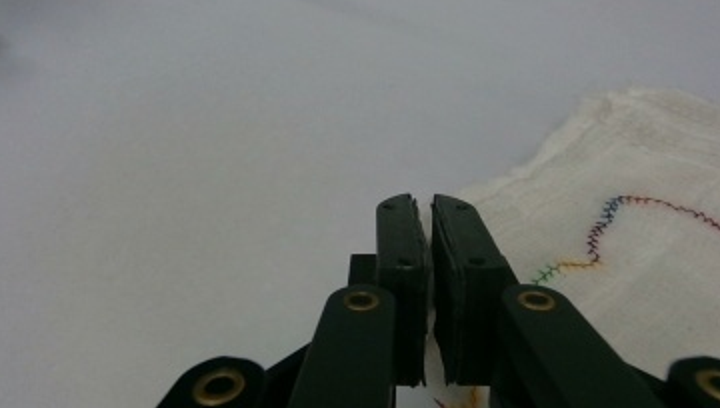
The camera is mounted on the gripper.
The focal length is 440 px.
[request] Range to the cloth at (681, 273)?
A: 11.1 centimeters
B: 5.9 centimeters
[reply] A
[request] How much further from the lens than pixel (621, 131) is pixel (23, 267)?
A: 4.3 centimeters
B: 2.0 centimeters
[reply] A
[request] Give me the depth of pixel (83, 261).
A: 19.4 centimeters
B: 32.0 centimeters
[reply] A
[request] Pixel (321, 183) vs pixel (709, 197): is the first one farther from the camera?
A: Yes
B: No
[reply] A
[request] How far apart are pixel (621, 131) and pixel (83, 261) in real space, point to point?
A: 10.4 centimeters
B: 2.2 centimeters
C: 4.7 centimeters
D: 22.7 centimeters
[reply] D
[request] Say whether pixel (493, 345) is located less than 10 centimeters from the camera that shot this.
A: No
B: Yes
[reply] B
